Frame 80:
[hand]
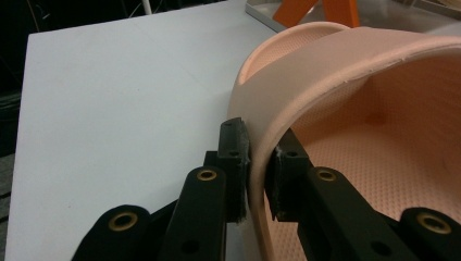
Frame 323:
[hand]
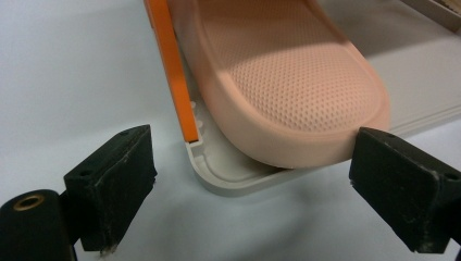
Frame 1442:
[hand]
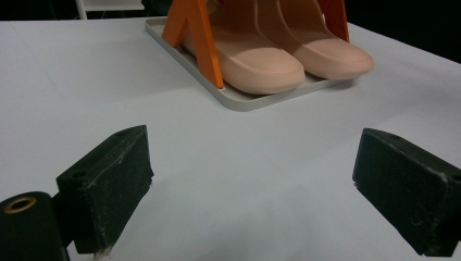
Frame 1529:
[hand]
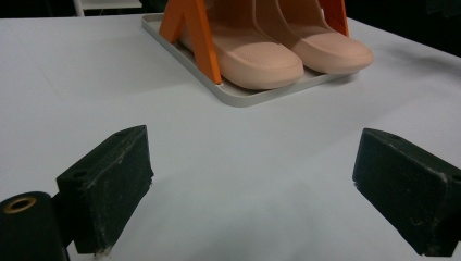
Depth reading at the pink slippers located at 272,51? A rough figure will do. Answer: 25 centimetres
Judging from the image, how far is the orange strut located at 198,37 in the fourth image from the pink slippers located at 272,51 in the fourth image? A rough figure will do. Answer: 8 centimetres
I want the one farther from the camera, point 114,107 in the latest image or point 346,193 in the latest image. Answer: point 114,107 in the latest image
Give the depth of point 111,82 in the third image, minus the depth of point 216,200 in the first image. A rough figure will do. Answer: 18 centimetres
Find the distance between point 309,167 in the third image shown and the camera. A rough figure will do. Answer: 19 centimetres
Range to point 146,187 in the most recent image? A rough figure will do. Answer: 9 centimetres
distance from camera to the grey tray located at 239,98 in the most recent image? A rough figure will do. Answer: 22 centimetres
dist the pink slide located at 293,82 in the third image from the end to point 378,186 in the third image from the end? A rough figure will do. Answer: 5 centimetres
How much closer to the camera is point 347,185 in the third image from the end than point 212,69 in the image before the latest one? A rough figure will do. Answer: 11 centimetres
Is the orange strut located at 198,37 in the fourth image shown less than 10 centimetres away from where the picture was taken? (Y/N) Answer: N
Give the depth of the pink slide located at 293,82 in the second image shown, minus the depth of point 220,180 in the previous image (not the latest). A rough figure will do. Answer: -6 centimetres
